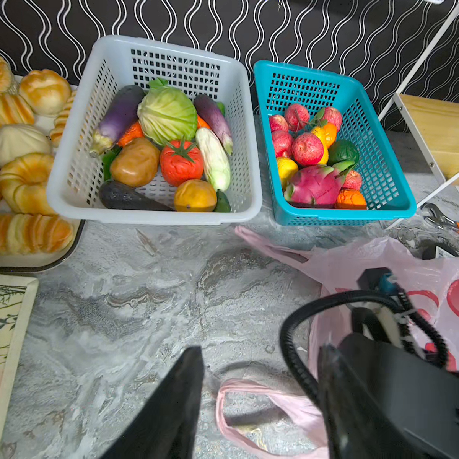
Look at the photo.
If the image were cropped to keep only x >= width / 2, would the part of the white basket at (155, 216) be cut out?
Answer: yes
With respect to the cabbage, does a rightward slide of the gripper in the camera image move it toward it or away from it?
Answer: away from it
